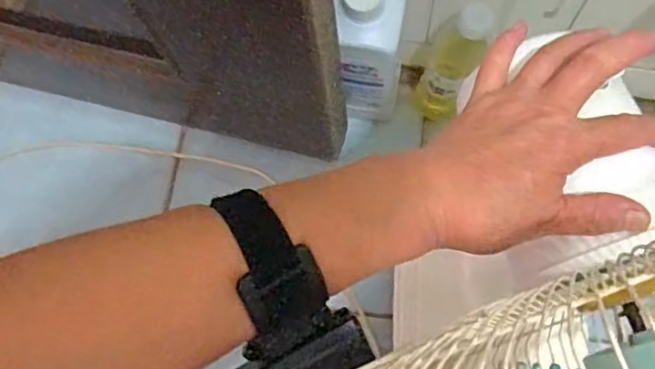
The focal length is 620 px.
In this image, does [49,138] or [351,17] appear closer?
[351,17]

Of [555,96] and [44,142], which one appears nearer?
[555,96]

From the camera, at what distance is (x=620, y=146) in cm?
32.0

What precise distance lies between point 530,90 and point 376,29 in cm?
28.7

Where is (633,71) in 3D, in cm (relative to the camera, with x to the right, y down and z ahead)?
(35.7, -13.1, 69.3)

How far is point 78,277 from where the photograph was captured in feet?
0.795

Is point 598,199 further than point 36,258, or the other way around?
point 598,199

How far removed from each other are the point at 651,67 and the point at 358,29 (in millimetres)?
354

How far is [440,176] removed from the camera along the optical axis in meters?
0.300

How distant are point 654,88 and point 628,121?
0.455 meters

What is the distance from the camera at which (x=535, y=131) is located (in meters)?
0.311

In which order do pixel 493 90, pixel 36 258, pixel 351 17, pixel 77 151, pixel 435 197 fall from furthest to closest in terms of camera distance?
pixel 77 151, pixel 351 17, pixel 493 90, pixel 435 197, pixel 36 258

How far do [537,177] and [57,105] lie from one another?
63.9cm

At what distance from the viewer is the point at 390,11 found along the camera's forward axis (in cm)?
58.9

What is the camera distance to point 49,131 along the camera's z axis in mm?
775

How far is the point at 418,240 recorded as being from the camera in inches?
11.58

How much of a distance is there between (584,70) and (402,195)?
0.118 meters

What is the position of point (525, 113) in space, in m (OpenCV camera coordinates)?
(0.105, -0.037, 0.320)

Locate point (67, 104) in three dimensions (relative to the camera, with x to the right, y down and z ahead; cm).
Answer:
(-30.9, -9.6, 77.1)

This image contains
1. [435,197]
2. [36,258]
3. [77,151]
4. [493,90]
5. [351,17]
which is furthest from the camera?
[77,151]

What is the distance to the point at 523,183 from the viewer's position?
0.298 m

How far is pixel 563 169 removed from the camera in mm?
307

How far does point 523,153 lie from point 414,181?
2.30 inches
